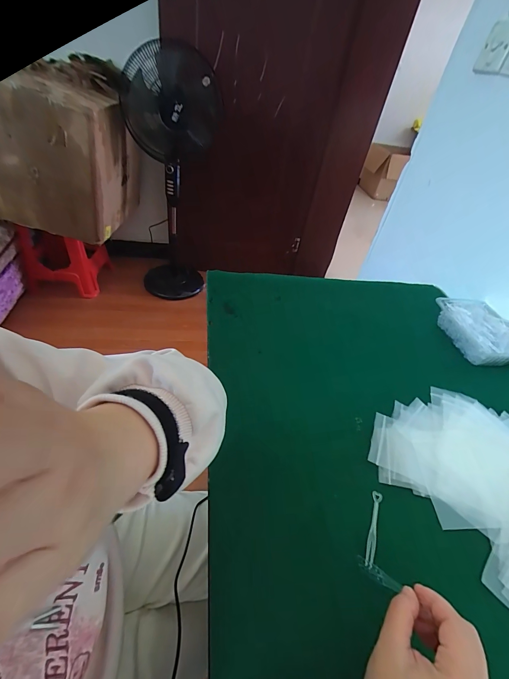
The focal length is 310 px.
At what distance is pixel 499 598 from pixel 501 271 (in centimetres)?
107.0

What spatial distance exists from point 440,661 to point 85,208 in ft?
5.12

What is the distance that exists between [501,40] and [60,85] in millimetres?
1415

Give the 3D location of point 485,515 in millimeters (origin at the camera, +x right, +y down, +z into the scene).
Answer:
(287, 219, 382)

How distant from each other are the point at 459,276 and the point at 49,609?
1.35 m

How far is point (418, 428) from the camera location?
1.491ft

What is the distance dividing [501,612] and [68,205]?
1644mm

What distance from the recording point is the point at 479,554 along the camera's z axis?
355mm

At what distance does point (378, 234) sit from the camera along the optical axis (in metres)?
1.16

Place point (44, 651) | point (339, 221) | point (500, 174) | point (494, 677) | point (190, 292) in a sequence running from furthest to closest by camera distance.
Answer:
1. point (339, 221)
2. point (190, 292)
3. point (500, 174)
4. point (494, 677)
5. point (44, 651)

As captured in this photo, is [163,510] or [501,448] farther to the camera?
[163,510]

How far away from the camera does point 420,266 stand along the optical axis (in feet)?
3.90

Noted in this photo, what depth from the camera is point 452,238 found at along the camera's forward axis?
1.08m

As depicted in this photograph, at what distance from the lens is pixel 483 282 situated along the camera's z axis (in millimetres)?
1104

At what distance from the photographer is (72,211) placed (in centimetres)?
130.0

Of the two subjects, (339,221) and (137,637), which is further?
(339,221)

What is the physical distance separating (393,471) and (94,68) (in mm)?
1961

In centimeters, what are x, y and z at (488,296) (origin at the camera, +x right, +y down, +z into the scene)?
(83.8, -15.3, 110.3)

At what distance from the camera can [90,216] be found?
1313 millimetres

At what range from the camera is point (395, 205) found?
1.03m

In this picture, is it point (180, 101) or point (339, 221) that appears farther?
point (339, 221)

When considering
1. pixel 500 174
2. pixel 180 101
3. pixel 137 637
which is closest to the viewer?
pixel 137 637

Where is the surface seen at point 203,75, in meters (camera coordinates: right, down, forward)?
(-0.206, -1.072, 1.248)
